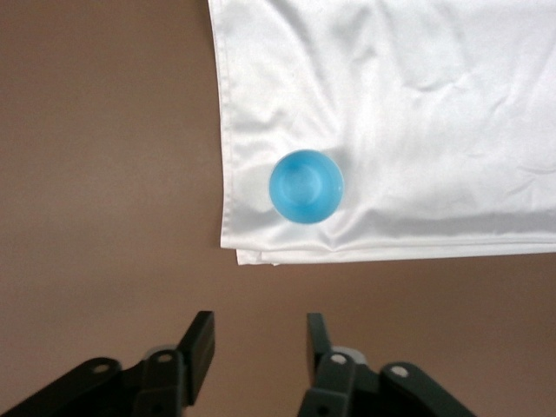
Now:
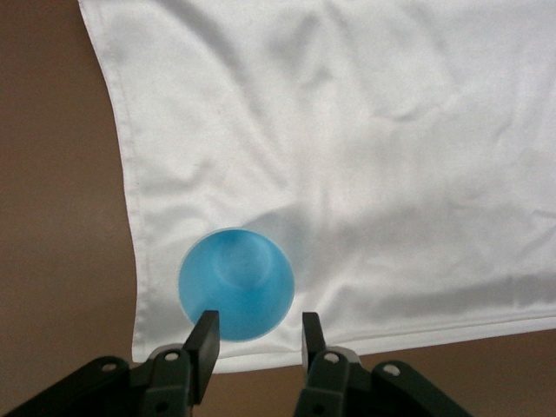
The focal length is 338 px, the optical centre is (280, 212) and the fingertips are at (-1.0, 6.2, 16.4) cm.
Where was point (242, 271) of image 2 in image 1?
[299, 192]
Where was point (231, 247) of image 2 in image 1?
[293, 174]
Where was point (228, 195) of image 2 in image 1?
[293, 136]
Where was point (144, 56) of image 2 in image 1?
[245, 30]
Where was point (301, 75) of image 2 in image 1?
[354, 51]
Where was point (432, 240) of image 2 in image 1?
[438, 181]
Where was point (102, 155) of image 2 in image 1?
[206, 101]
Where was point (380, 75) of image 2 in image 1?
[412, 55]
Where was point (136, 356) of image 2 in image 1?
[224, 242]
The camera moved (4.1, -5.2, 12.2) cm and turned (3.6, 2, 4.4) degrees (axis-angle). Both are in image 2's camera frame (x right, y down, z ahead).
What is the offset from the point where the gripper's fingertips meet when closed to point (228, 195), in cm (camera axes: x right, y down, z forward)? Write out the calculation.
Same point in image 1: (293, 136)
Lens distortion: small
With the camera's turn undone = (293, 136) rotated by (-3.6, -2, -4.4) degrees = (276, 158)
Disparity in x = 276 - 228 = 48 px
Pixels from centre = 276 - 280 = -4 px
Depth = (focal length * move right - pixels from centre * move ahead) / disparity = (338 * 4.1 - (-4) * 12.2) / 48 = (1385.8 - (-48.8)) / 48 = 1434.6 / 48 = 29.9 cm
Right of the camera = (x - centre x) * depth / focal length = (228 - 280) * 29.9 / 338 = -4.6 cm
Down from the camera = (y - centre y) * depth / focal length = (195 - 212) * 29.9 / 338 = -1.5 cm
From the fingertips = (right, down, depth) - fingertips = (-4.6, -1.5, 29.9) - (-1.0, 6.2, 16.4) = (-3.6, -7.7, 13.5) cm
Between the fingers? no
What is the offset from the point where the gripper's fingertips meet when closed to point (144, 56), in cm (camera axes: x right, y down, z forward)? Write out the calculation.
Same point in image 1: (245, 30)
Lens distortion: small
With the camera's turn undone = (245, 30) rotated by (-3.6, -2, -4.4) degrees = (222, 59)
Disparity in x = 222 - 144 = 78 px
Pixels from centre = 222 - 280 = -58 px
Depth = (focal length * move right - pixels from centre * move ahead) / disparity = (338 * 4.1 - (-58) * 12.2) / 78 = (1385.8 - (-707.6)) / 78 = 2093.4 / 78 = 26.8 cm
Right of the camera ~ -11.0 cm
Down from the camera ~ -12.6 cm
From the fingertips = (right, down, depth) - fingertips = (-11.0, -12.6, 26.8) - (-1.0, 6.2, 16.4) = (-10.0, -18.8, 10.4) cm
Between the fingers? no
